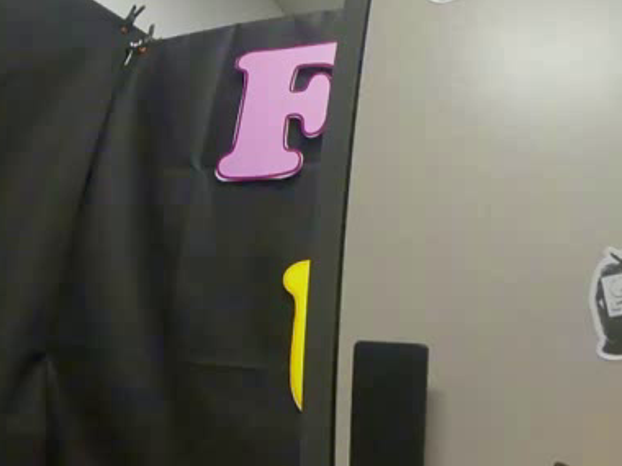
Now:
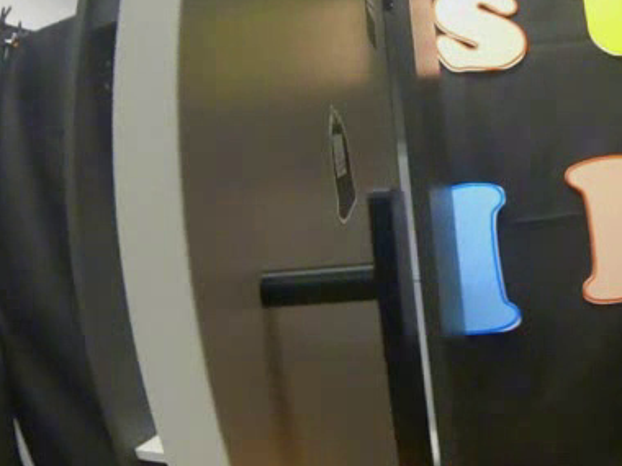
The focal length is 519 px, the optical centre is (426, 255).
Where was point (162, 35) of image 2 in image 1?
moved
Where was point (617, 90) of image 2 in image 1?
out of view
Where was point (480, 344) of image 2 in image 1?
out of view
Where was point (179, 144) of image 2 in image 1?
moved
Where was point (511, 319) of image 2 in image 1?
out of view
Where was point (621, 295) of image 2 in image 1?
out of view
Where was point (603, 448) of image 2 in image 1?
out of view
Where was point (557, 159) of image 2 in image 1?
out of view
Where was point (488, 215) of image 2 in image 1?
out of view
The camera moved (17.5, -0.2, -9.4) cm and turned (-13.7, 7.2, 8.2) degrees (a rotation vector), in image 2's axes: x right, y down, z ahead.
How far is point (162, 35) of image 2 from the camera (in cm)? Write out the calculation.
Match in image 1: it moved, so can't triangulate
Estimated depth ≈ 8.7 cm
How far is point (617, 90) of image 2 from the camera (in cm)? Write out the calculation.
Match in image 1: out of view, so can't triangulate
Estimated depth ≈ 92.7 cm
